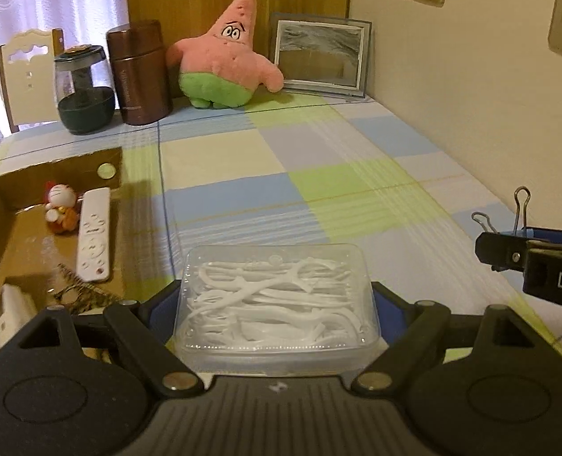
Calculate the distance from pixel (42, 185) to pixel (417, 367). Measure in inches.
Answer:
19.2 in.
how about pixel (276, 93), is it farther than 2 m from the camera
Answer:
Nope.
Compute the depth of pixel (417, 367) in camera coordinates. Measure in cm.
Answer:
6.7 cm.
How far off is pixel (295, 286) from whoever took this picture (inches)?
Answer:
5.5 in.
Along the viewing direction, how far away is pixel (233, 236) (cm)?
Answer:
37.1 cm.
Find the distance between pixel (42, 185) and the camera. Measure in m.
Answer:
0.377 m.
